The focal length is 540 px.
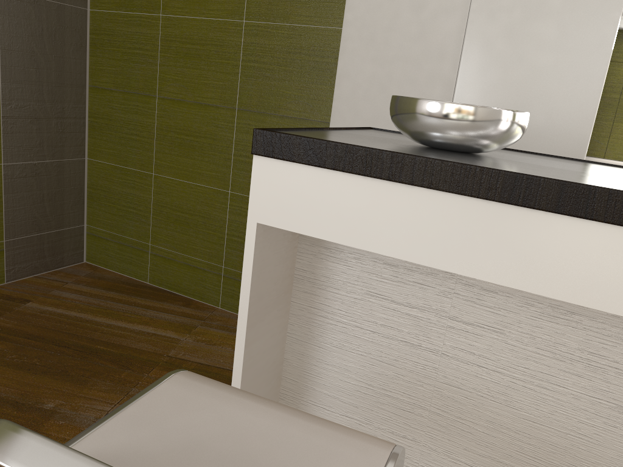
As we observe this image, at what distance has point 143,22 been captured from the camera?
2.87 m

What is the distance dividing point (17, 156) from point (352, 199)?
2452mm

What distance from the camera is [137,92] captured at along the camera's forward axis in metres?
2.97

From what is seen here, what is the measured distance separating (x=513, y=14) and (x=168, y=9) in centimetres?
170

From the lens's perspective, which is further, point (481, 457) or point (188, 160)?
point (188, 160)

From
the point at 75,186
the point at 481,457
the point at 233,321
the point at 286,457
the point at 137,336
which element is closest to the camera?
the point at 286,457

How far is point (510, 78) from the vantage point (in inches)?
83.1

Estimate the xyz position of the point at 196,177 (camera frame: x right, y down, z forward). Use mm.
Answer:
(-614, -298, 2889)

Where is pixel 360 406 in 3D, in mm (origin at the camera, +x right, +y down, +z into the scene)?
(122, 433, 1349)

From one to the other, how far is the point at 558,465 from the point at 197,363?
1.61m

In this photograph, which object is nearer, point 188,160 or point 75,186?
point 188,160

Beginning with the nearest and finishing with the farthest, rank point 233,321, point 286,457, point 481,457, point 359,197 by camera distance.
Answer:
point 286,457
point 359,197
point 481,457
point 233,321

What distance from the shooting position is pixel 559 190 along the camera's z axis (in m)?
0.86

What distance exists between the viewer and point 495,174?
2.97 feet

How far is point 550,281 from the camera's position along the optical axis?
90 centimetres

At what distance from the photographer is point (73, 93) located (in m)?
3.06

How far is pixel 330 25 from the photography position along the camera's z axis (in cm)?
240

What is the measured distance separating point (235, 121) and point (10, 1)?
48.1 inches

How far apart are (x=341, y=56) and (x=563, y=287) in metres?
1.77

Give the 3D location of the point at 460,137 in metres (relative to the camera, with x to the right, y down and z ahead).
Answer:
(0.31, -0.20, 1.12)

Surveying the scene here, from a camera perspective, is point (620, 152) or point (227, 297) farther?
point (227, 297)

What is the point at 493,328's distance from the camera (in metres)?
1.16

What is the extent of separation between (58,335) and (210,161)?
111 cm
